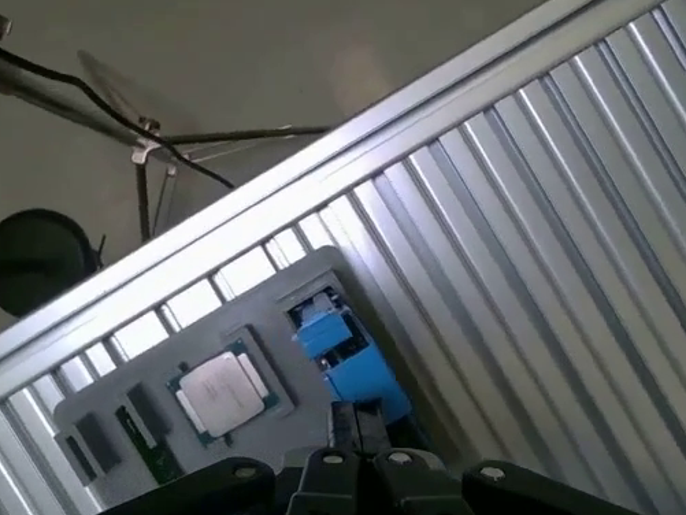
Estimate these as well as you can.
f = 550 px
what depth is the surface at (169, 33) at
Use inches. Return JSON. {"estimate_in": 43.8}
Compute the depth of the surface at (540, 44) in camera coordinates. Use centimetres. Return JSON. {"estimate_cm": 34.9}
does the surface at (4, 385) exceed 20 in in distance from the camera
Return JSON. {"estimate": false}
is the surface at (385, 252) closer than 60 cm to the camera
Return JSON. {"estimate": true}
